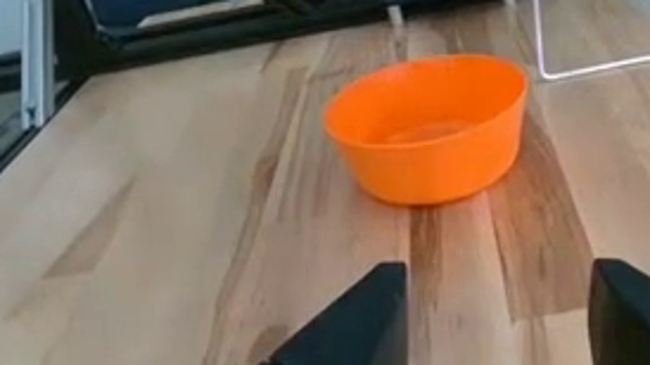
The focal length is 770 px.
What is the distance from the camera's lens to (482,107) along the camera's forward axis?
473 millimetres

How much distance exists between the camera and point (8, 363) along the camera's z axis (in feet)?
1.324

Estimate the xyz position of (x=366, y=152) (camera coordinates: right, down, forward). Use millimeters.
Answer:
(23, -16, 410)

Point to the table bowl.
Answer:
(428,122)

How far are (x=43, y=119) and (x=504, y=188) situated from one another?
1.502 ft

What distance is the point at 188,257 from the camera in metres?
0.447

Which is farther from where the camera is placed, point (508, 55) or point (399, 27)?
point (399, 27)

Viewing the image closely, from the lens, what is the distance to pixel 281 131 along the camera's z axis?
0.568 meters

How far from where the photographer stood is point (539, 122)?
480 mm

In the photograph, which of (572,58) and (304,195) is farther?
(572,58)

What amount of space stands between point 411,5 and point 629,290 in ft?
2.169

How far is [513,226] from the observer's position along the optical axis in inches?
15.38

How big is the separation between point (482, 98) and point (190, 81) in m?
0.334

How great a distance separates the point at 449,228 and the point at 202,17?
50.0cm

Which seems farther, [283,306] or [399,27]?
[399,27]

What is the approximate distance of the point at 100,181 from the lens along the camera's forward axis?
57.0cm

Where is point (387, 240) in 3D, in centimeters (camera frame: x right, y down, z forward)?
(3.5, 3.1, 41.1)

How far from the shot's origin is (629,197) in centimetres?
38.3
